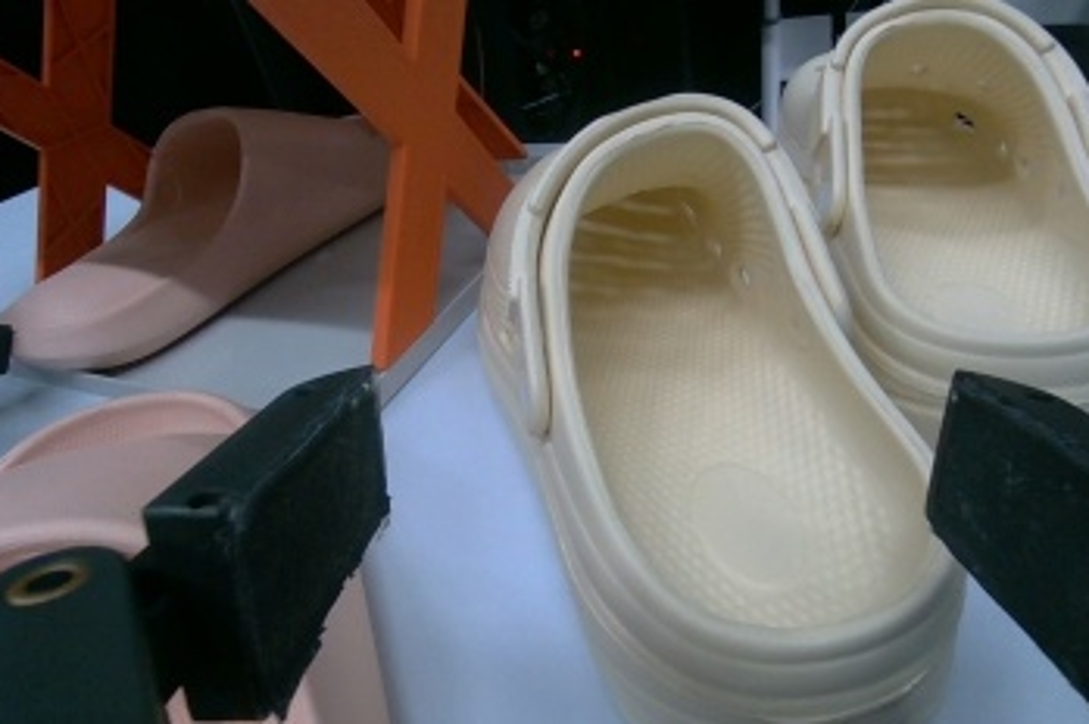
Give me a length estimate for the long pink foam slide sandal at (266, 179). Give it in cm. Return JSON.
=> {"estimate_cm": 20.9}
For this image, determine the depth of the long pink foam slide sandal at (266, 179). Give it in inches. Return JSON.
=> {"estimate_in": 14.2}
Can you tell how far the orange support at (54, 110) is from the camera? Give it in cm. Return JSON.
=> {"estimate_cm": 36.0}
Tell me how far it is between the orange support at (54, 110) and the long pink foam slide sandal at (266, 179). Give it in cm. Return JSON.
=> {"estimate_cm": 12.0}
